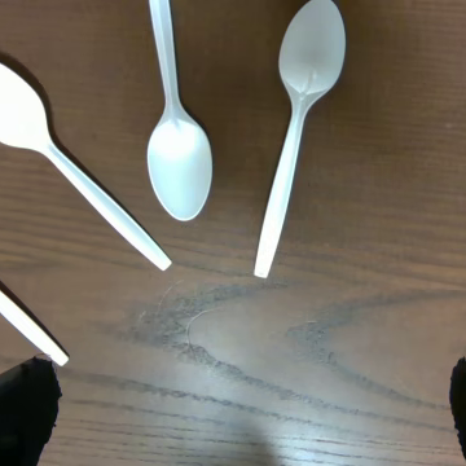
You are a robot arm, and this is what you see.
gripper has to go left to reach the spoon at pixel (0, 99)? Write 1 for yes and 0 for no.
1

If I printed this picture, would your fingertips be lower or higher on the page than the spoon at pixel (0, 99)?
lower

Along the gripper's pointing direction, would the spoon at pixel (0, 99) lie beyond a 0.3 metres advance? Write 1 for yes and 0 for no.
0

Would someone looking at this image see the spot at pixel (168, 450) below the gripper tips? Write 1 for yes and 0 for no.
1

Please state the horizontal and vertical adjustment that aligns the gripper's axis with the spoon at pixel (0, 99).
0.146 metres to the left / 0.035 metres up

